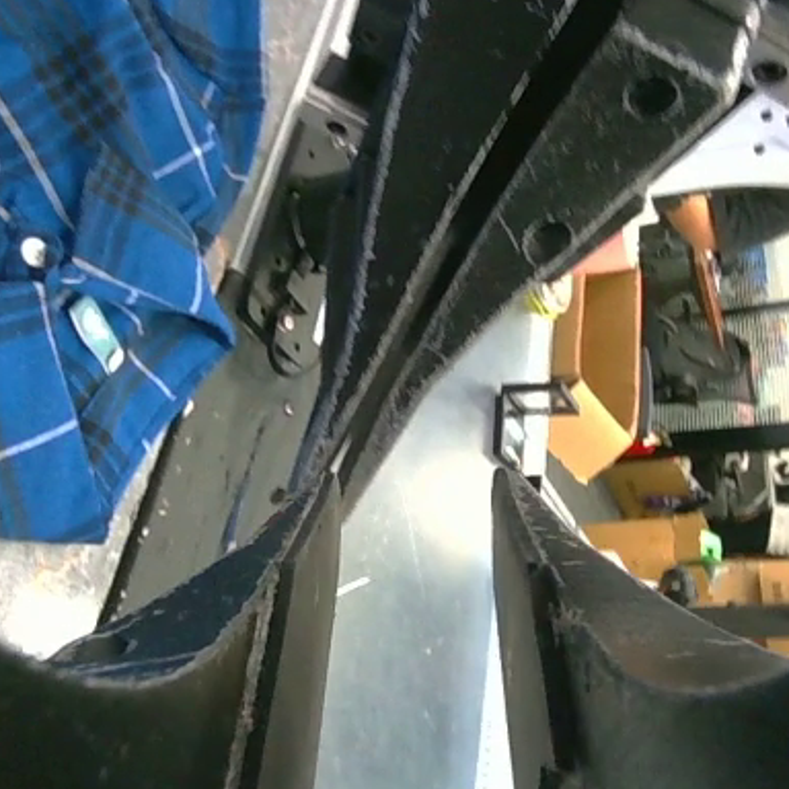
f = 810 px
- How much left-right adjustment before the fingers are lined up with the cloth seen at [9, 60]?
- left: 17.7 cm
- how far ahead of the gripper tips is the cloth seen at [9, 60] along its axis
- 24.4 cm
